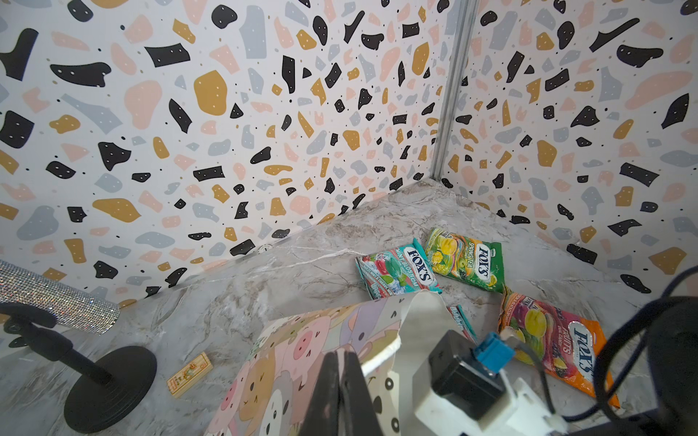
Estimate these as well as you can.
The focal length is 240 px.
Q: Can you estimate how far the spot at pixel <544, 419> is from the spot at pixel <255, 326>? Report lengths in inches. Just the number.
A: 17.0
Q: How far off is the spot at pixel <550, 287> from whoever took this picture? Report lengths in inches. Just the number.
A: 19.4
Q: Work out whether the spot at pixel <544, 419> or the spot at pixel <278, 291> is the more distant one.
A: spot at pixel <278, 291>
Q: How far away does the spot at pixel <620, 129> sit from the point where this was shot? Report lengths in inches. Just the number.
A: 18.7
